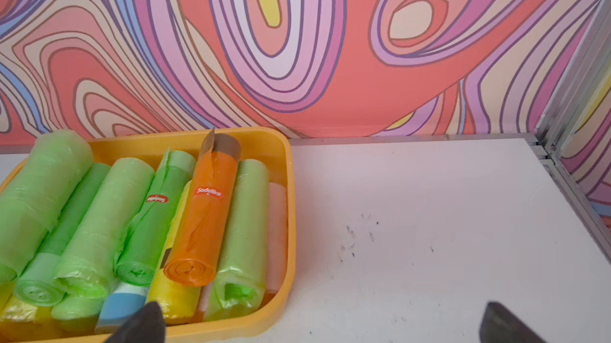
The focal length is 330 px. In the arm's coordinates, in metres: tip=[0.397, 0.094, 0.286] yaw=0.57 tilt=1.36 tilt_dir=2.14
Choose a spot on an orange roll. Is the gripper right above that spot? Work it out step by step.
Orange roll: at (190, 267)
Going straight down, the gripper lands: below the picture
Offset right in the picture ≈ -0.115 m
Offset up in the picture ≈ 0.113 m
Picture right, in the arm's axes = (cos(yaw), sin(yaw)) = (cos(0.57), sin(0.57)) = (0.842, 0.540)
Picture up, in the arm's axes = (-sin(yaw), cos(yaw)) = (-0.540, 0.842)
Move = offset right × picture right + offset up × picture up = -0.115 × (0.842, 0.540) + 0.113 × (-0.540, 0.842) = (-0.158, 0.033) m
New position = tip + move = (0.397, 0.094) + (-0.158, 0.033) = (0.239, 0.127) m
Length of the move = √((-0.158)² + 0.033²) = 0.161 m
Lined up (within 0.02 m)? 0.161 ≥ 0.02, so no
